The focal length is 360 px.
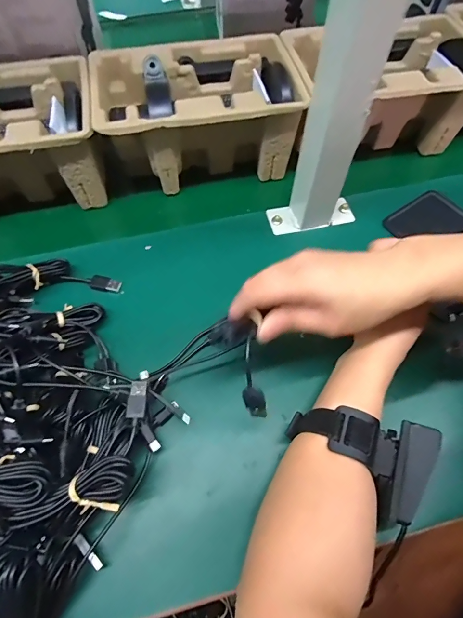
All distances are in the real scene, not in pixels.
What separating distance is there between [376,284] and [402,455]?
0.130 meters

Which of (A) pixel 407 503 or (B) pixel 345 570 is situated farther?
(A) pixel 407 503

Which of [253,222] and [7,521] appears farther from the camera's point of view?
[253,222]

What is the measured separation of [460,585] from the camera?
1.001 ft

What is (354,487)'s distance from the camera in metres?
0.245

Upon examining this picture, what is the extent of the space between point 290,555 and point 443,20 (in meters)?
0.615

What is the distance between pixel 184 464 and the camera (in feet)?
1.026

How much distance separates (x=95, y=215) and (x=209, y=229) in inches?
6.24

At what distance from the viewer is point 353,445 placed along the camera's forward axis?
0.255 metres

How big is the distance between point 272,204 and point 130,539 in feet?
1.270

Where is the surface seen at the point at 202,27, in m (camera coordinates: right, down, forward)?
(-0.054, -0.533, 0.688)

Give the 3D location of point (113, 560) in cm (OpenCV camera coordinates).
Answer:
(-9.0, 19.3, 27.8)

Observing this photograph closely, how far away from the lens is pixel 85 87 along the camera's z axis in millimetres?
387

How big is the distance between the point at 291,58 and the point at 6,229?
40.0 centimetres

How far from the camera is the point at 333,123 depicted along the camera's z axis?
1.016 ft

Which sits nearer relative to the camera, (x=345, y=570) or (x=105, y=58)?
(x=345, y=570)

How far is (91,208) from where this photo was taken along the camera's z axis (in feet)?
1.485

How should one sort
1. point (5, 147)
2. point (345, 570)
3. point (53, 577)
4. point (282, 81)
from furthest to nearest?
point (282, 81) > point (5, 147) > point (53, 577) > point (345, 570)

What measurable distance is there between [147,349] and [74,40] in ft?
1.268

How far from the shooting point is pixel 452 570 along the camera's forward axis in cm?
31.2

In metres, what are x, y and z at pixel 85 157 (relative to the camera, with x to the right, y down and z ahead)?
(-0.156, -0.162, 0.389)

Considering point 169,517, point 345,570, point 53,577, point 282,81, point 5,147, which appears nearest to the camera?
point 345,570

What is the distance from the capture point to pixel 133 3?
0.703 m
